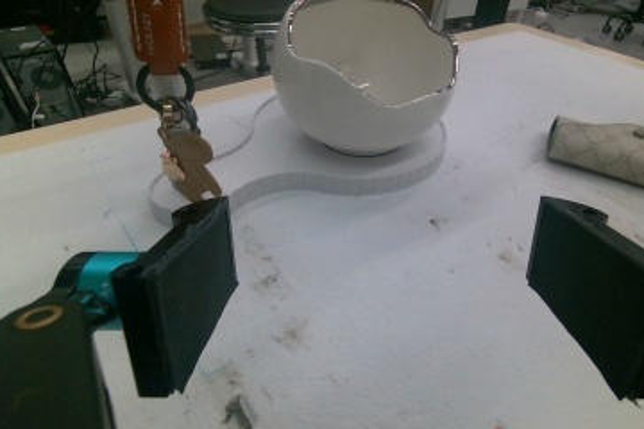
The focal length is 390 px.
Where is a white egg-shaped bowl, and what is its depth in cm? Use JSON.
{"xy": [364, 70], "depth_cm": 33.7}
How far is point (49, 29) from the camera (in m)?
2.042
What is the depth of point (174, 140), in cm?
21.5
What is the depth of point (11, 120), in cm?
111.6
